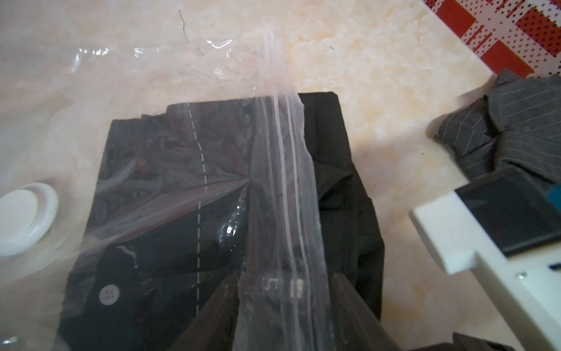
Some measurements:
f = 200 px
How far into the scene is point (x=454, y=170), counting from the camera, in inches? Approx. 8.3 in
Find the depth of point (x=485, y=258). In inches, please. Approx. 3.2 in
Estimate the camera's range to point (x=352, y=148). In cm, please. Approx. 21.3 cm
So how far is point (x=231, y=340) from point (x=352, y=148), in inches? Approx. 7.3 in
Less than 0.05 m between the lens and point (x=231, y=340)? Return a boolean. False
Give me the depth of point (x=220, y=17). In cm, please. Approx. 27.1 cm
